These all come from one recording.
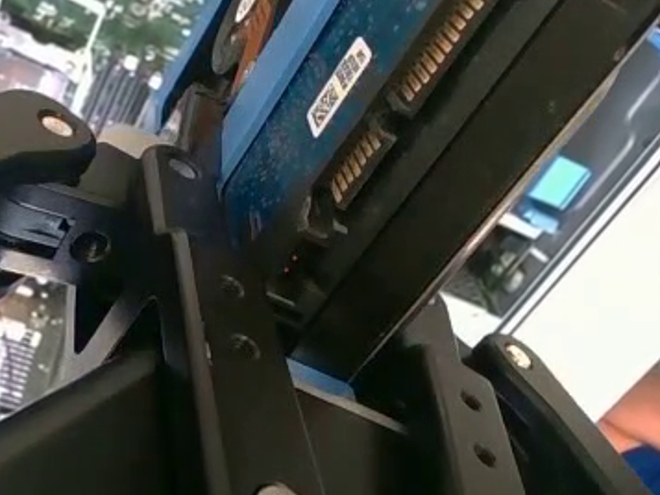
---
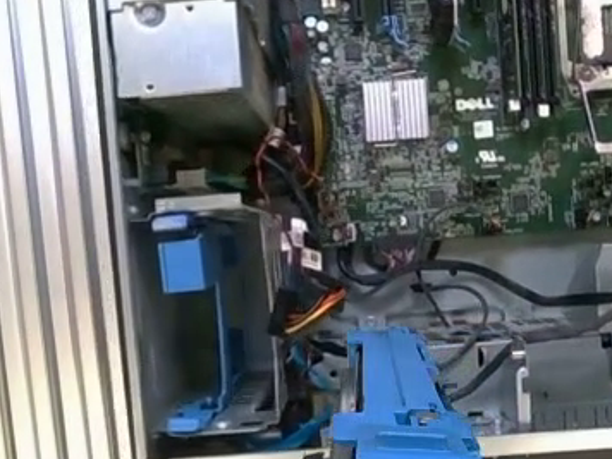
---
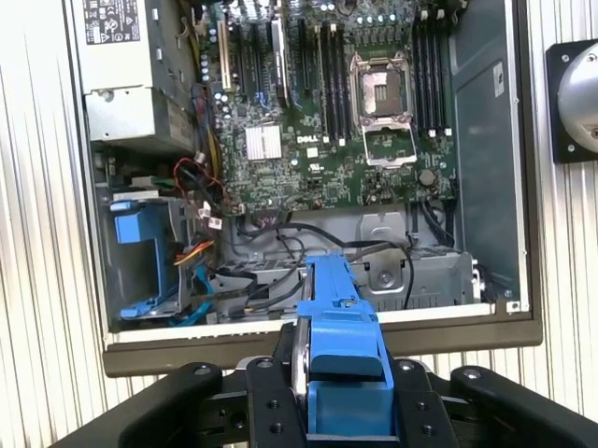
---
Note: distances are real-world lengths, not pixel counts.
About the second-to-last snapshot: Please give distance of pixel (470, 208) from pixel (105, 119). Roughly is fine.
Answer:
Somewhere around 0.26 metres.
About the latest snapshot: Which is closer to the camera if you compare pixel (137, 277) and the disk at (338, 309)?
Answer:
Looks like the disk at (338, 309).
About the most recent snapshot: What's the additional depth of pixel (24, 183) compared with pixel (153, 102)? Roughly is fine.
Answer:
Around 0.17 metres, I think.
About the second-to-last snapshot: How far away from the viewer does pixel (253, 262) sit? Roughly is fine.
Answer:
About 0.38 metres.
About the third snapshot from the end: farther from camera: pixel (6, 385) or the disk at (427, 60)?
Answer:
I'd go with pixel (6, 385).
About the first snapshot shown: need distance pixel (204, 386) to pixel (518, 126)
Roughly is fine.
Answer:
I'd say 0.05 metres.
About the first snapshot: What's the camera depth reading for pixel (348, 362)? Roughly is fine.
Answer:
Somewhere near 0.11 metres.
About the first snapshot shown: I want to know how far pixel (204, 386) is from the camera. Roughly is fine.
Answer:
I'd say 0.08 metres.
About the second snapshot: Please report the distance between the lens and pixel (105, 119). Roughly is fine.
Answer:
That's 0.35 metres.
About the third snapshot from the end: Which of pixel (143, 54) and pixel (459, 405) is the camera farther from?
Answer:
The farther one is pixel (143, 54).
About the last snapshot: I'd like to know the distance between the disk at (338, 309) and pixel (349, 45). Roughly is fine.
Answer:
~0.44 metres
